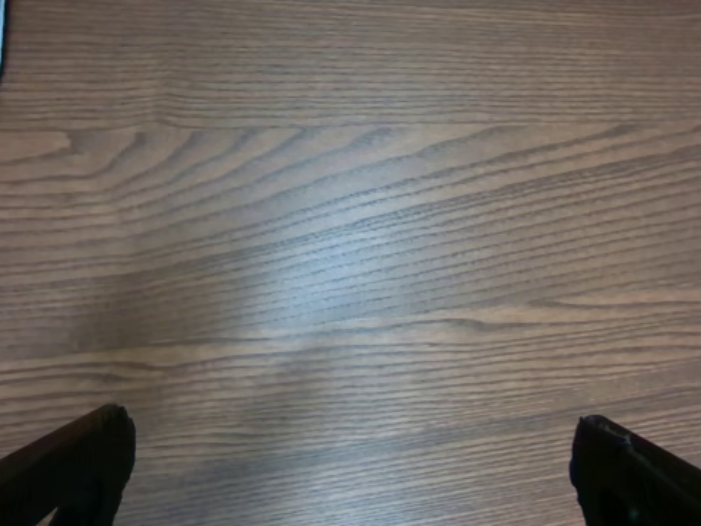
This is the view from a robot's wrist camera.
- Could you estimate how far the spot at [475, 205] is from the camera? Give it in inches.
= 12.2
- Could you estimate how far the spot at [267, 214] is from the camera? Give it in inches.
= 11.1
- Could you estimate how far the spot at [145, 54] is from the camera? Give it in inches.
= 10.9
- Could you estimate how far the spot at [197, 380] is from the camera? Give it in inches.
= 10.5
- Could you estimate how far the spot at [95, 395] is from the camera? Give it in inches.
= 10.1
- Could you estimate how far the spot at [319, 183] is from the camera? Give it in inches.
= 11.4
